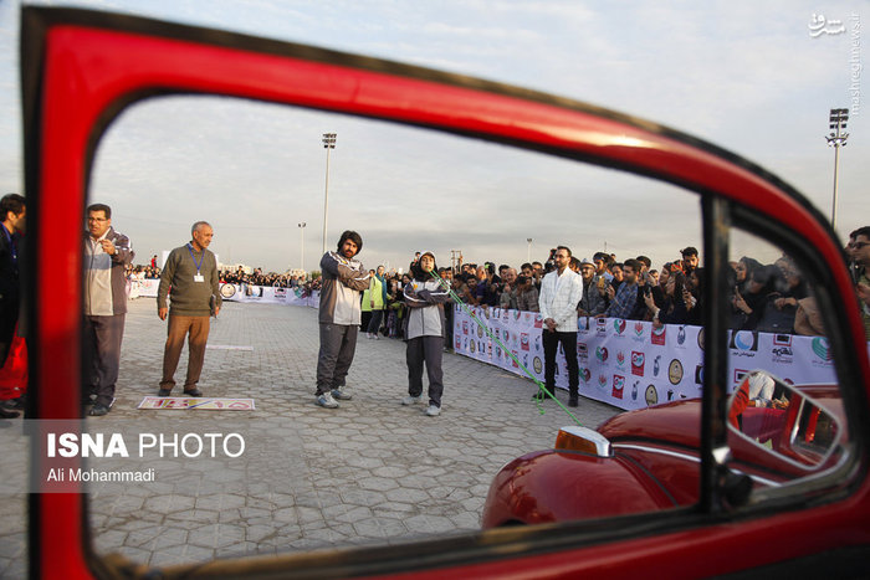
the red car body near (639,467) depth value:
7.7 feet
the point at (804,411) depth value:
7.6 feet
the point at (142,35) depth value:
5.5 feet
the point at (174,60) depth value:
5.5 feet
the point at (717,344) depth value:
6.4 feet
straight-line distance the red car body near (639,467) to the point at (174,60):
6.1 feet
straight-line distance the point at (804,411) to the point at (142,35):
7.4 feet
